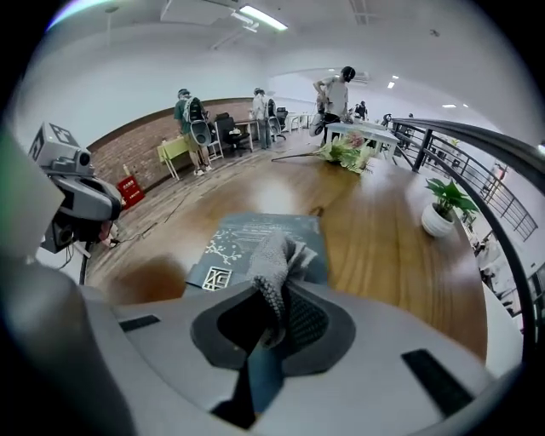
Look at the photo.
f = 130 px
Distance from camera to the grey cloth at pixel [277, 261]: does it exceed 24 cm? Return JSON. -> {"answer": false}
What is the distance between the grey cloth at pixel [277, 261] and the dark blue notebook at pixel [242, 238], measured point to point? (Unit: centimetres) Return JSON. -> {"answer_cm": 6.4}
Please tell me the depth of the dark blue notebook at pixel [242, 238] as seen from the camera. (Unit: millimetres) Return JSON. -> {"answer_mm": 152}
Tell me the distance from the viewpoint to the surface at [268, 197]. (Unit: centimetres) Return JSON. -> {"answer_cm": 23.7}
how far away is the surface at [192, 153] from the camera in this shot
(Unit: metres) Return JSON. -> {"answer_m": 2.131}
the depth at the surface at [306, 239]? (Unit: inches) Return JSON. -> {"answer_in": 5.8}
